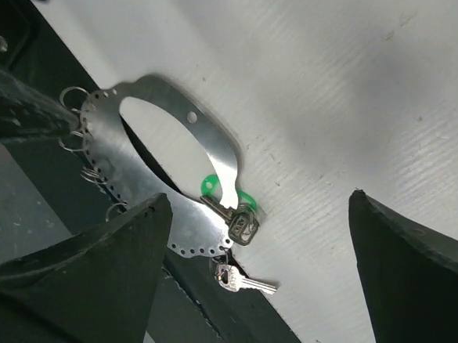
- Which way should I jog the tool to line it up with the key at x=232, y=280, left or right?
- Left
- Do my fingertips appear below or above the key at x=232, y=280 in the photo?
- Above
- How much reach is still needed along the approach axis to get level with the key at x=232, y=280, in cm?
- About 1.8 cm
